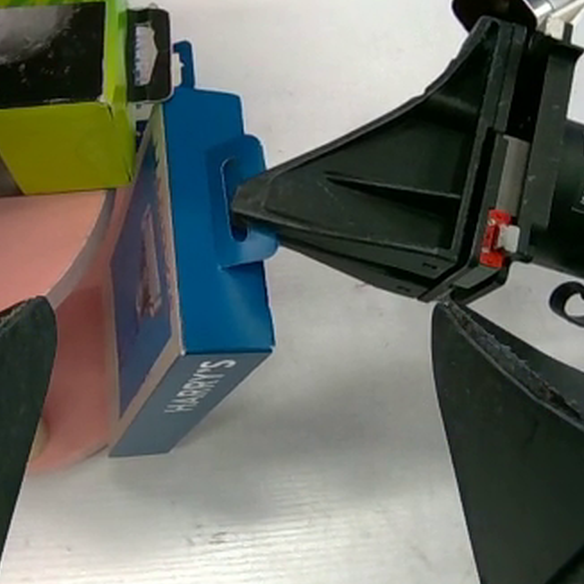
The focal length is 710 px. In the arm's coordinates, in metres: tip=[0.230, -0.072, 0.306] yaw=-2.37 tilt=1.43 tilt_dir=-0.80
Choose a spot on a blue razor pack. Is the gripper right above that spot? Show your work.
Blue razor pack: at (206, 316)
Where the gripper would land: (263, 531)
Error right in the picture ≈ -0.017 m
Error up in the picture ≈ 0.037 m
Picture right, in the arm's axes = (cos(yaw), sin(yaw)) = (cos(-2.37), sin(-2.37)) = (-0.717, -0.697)
Picture up, in the arm's axes = (-sin(yaw), cos(yaw)) = (0.697, -0.717)
Move = error right × picture right + error up × picture up = -0.017 × (-0.717, -0.697) + 0.037 × (0.697, -0.717) = (0.038, -0.015) m
New position = tip + move = (0.230, -0.072) + (0.038, -0.015) = (0.268, -0.087) m
Distance to move = √(0.038² + (-0.015)²) = 0.041 m
Lined up (within 0.02 m)? 0.041 ≥ 0.02, so no
